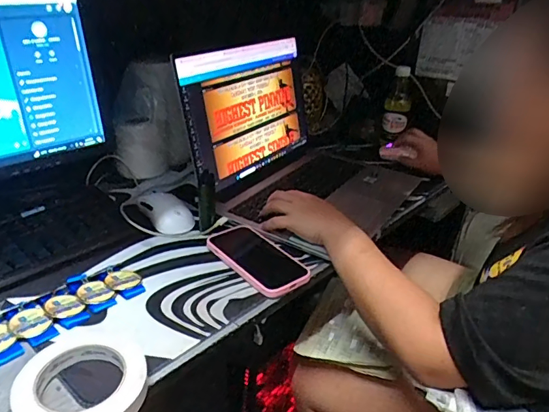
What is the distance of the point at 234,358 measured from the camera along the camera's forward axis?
0.695 meters

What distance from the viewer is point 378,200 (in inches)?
32.30

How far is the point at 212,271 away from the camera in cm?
60.9

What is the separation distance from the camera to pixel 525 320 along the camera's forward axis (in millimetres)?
452

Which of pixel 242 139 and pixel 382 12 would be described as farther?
pixel 382 12

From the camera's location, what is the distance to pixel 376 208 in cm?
82.1

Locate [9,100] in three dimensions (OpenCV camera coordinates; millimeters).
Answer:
(-368, -146, 632)

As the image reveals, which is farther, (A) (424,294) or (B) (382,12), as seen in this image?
(B) (382,12)

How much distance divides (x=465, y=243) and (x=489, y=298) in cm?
68.6

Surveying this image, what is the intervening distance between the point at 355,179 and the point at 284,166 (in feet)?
0.473

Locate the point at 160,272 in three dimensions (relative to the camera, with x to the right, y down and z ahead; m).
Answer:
(-0.149, 0.087, 0.596)

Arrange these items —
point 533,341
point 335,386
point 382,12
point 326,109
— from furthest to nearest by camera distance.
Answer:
point 326,109 > point 382,12 > point 335,386 > point 533,341

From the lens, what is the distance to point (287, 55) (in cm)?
95.2

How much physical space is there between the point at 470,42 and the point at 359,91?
27.3 centimetres

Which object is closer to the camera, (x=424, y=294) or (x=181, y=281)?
(x=424, y=294)

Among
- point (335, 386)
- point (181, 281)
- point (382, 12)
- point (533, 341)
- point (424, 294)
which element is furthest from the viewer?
point (382, 12)

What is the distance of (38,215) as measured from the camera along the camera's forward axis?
65.3cm

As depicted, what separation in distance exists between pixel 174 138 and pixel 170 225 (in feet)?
0.713

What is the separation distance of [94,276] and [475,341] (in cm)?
44.7

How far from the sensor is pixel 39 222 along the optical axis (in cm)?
63.7

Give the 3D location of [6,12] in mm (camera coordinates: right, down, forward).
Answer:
(-361, -261, 613)

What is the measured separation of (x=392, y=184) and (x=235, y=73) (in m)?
0.355

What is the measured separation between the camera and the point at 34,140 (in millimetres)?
661
